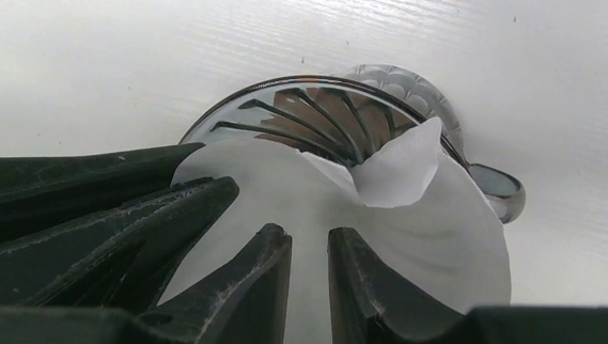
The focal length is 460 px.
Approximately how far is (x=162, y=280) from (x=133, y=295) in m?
0.01

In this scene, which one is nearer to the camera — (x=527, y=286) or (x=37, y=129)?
(x=527, y=286)

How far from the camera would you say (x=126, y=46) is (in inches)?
12.76

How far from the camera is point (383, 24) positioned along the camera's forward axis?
283mm

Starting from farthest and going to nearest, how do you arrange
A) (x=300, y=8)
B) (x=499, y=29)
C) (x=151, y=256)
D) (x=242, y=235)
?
1. (x=300, y=8)
2. (x=499, y=29)
3. (x=242, y=235)
4. (x=151, y=256)

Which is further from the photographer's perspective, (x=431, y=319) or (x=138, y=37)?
(x=138, y=37)

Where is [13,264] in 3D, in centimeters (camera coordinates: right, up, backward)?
(-5.9, -1.9, -9.4)

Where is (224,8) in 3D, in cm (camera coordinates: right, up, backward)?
(-5.1, 10.7, -30.2)

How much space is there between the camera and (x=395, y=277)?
3.87 inches

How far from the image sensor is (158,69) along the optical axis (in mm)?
323

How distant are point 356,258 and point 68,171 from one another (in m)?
0.08

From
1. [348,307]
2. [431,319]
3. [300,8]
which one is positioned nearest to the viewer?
[431,319]

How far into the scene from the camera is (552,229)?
0.29 metres

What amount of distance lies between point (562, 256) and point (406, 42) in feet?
0.56

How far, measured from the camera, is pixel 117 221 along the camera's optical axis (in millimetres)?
114

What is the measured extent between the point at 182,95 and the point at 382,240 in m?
0.22

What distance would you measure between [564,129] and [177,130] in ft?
0.83

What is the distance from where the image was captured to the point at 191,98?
0.32 meters

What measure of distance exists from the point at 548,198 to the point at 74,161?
0.888ft

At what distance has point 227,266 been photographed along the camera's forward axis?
4.19 inches

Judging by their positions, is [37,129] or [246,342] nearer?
[246,342]

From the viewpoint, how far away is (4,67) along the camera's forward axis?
35.1 centimetres

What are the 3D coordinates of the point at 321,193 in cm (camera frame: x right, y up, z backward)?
(0.6, -0.7, -15.6)
